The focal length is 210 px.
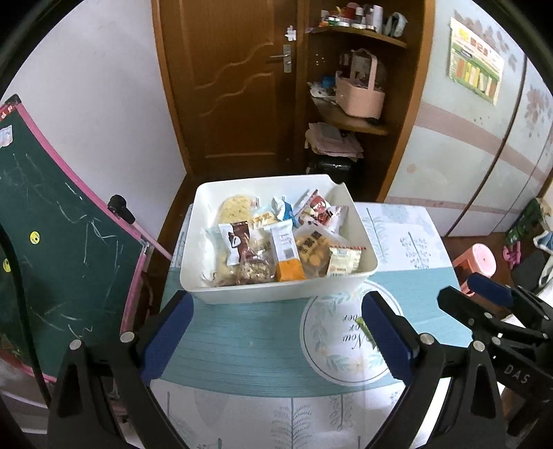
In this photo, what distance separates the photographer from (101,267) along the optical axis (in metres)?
0.417

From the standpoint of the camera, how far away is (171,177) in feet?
4.359

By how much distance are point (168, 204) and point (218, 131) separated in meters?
0.610

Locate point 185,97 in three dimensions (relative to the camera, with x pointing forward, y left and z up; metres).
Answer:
(1.097, 0.590, 0.898)

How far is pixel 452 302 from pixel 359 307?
10.33 inches

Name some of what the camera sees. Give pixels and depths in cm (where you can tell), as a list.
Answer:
- green chalkboard (52, 242)
- wooden door (235, 86): 107.5 cm
- white bin (277, 293): 32.5 cm

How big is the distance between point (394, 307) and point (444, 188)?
0.989 meters

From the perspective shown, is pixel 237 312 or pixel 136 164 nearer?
pixel 237 312

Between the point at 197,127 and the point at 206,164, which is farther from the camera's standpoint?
the point at 206,164

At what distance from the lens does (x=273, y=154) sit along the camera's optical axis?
1492 mm

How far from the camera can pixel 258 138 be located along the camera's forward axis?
138.2 centimetres

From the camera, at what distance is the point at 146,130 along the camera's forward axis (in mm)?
940

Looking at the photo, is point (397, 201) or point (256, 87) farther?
point (256, 87)

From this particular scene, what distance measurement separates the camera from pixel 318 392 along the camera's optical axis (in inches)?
10.36

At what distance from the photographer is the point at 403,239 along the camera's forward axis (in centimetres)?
44.2

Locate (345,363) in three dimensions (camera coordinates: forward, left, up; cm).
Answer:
(29.0, -11.5, -21.3)

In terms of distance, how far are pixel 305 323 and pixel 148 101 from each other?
1.316m

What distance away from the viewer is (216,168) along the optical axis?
5.163 ft
